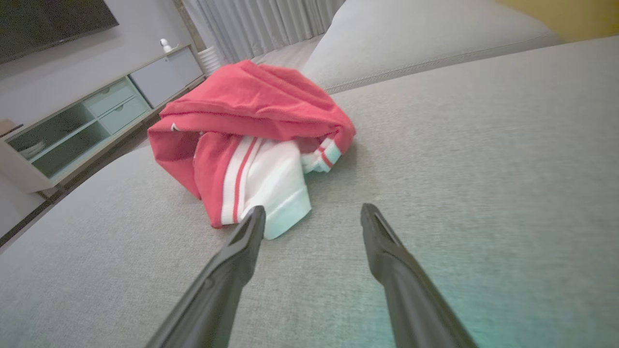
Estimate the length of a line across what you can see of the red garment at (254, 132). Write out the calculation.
Actual size ~ 15.3 cm
Edge pixels: (180, 183), (320, 88)
Size in the image = sqrt((320 - 180)**2 + (183 - 88)**2) = 169 px
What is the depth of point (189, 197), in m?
0.25
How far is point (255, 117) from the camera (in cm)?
17.7
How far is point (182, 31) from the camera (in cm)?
279.7
